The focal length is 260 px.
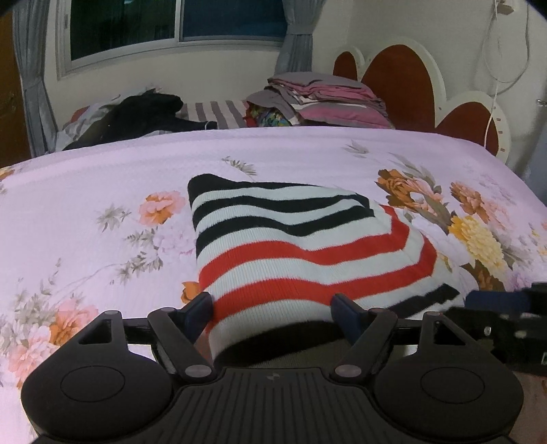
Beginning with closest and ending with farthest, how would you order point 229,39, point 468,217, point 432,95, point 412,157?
point 468,217, point 412,157, point 432,95, point 229,39

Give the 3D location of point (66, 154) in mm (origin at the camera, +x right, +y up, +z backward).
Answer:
(-416, 165, -365)

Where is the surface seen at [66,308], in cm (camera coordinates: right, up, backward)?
(-19.8, -6.9, -17.8)

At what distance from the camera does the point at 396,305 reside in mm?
165

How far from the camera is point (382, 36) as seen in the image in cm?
112.9

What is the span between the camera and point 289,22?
1297 millimetres

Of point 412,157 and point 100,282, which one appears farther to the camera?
point 412,157

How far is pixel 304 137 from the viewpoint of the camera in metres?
0.460

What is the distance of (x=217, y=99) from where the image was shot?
1594mm

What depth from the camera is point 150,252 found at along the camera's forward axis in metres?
0.239

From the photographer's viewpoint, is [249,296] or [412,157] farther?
[412,157]

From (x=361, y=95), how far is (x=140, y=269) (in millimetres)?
1128

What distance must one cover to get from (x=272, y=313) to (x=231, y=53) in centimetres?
186.0

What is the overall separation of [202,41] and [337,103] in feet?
3.792

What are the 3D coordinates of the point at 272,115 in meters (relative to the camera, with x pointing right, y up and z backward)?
(-0.007, 0.548, -1.069)

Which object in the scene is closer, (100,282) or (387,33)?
(100,282)

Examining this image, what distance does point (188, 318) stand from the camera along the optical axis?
0.362 ft

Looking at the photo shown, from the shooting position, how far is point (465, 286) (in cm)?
23.9

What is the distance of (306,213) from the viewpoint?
0.241 meters

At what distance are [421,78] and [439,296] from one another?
128.0 centimetres

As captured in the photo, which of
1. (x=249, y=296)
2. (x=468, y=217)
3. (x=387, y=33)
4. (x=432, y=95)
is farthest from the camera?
(x=387, y=33)

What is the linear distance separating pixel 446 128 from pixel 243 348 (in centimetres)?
124.1

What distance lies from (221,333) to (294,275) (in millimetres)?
61
